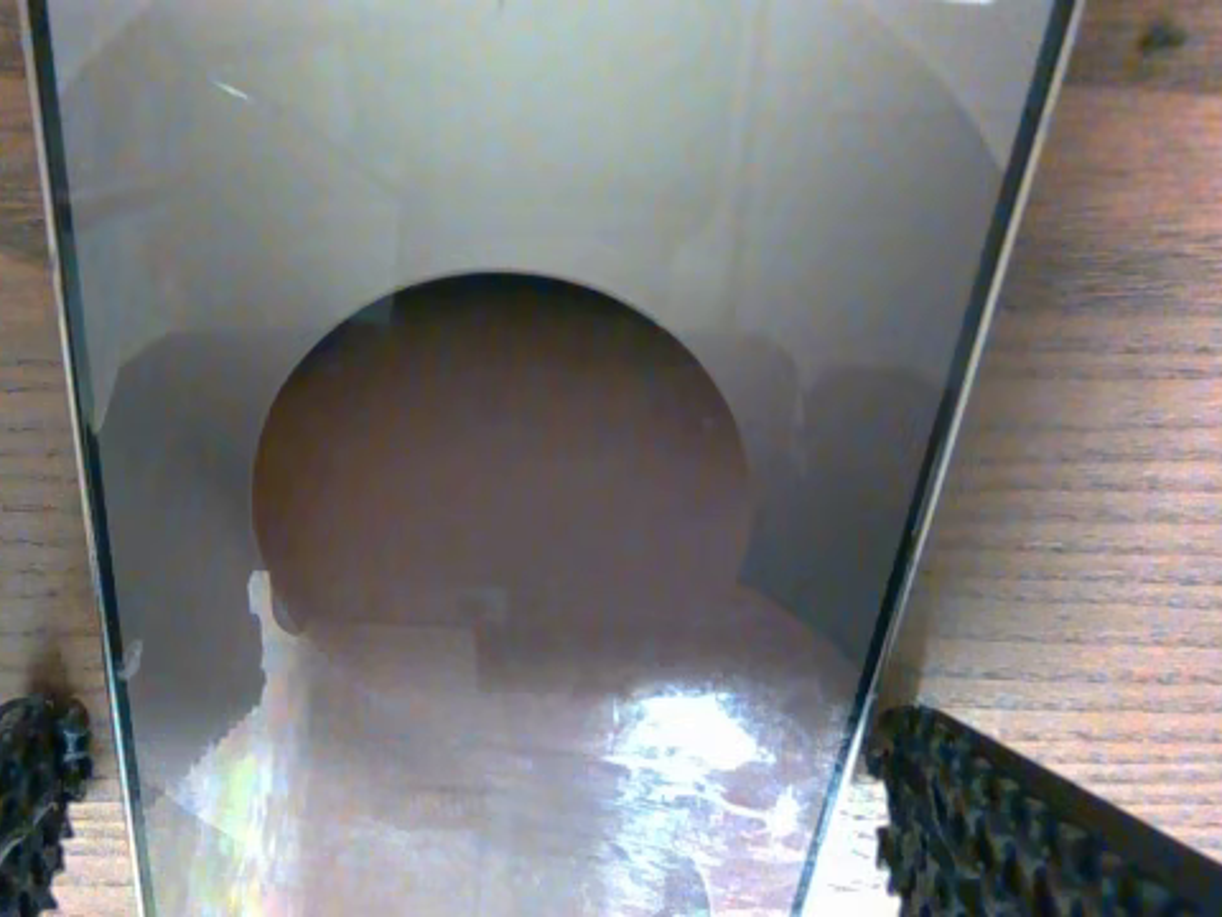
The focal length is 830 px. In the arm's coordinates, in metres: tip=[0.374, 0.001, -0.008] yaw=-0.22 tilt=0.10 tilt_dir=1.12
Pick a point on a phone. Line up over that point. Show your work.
Phone: pixel (528, 268)
Going straight down, the gripper lands at: (490, 752)
Offset right in the image ≈ 0.003 m
Offset up in the image ≈ 0.055 m
Image right, in the arm's axes = (cos(yaw), sin(yaw)) = (cos(-0.22), sin(-0.22)) = (0.976, -0.218)
Image up, in the arm's axes = (-sin(yaw), cos(yaw)) = (0.218, 0.976)
Move = offset right * image right + offset up * image up = 0.003 * (0.976, -0.218) + 0.055 * (0.218, 0.976) = (0.015, 0.053) m
Goal = tip + move = (0.374, 0.001) + (0.015, 0.053) = (0.389, 0.054) m
Length of the move = sqrt(0.015^2 + 0.053^2) = 0.055 m
Lined up before moving (within 0.02 m)? 0.055 >= 0.02, so no
